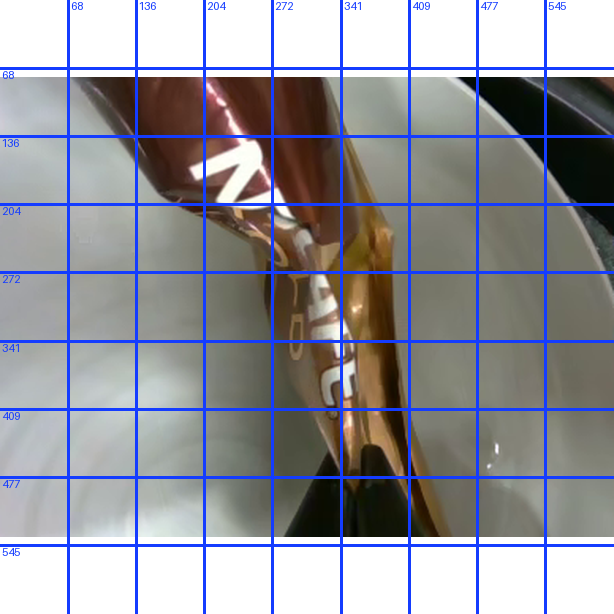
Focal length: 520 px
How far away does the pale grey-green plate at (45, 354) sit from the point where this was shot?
0.10 m.
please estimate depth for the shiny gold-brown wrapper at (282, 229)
0.08 m.
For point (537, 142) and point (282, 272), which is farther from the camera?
Point (537, 142).
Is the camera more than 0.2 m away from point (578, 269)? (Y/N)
N.
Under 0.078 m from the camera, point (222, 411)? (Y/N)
N.
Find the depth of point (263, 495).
0.12 m.
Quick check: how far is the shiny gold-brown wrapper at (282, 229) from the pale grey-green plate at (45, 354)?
0.05 m.
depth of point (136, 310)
0.10 m.
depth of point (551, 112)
0.11 m.
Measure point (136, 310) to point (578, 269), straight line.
0.09 m.
